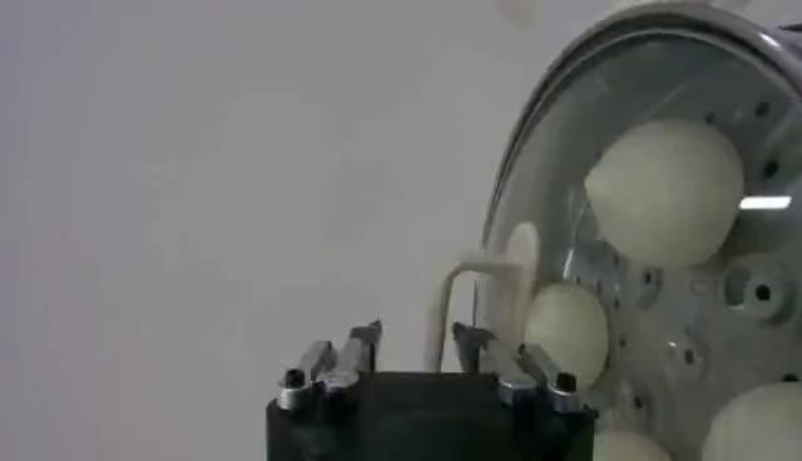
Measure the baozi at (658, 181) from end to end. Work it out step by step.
True size ~ 7.0 cm
Opposite edges: (617, 140), (722, 245)
Size in pixels = sqrt((722 - 617)**2 + (245 - 140)**2) = 148 px
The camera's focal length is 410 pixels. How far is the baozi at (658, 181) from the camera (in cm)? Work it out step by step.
Distance = focal length * true size / size in pixels = 410 * 7.0 / 148 = 19.4 cm
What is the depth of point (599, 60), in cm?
22.2
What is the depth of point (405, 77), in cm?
54.1
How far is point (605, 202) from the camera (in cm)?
21.7
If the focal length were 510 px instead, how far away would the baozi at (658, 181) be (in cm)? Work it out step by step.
Distance = focal length * true size / size in pixels = 510 * 7.0 / 148 = 24.1 cm
